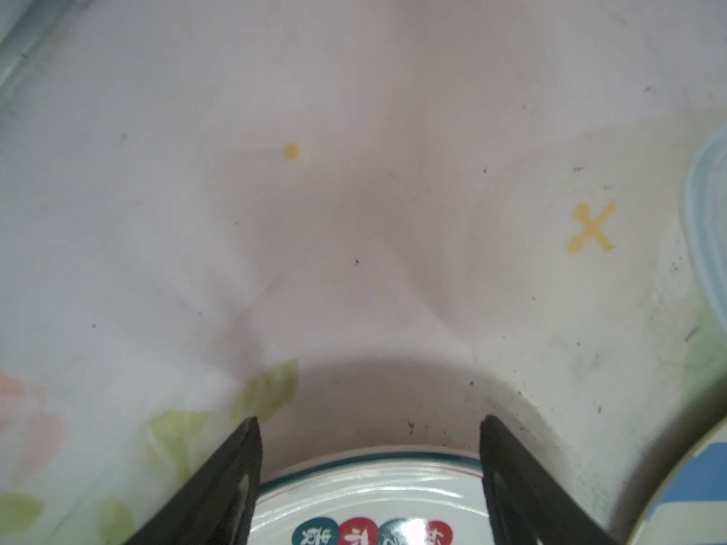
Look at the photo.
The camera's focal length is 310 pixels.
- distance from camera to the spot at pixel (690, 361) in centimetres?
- 13.9 cm.
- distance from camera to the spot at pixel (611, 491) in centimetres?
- 15.4 cm.
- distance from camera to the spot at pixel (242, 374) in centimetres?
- 10.8 cm.
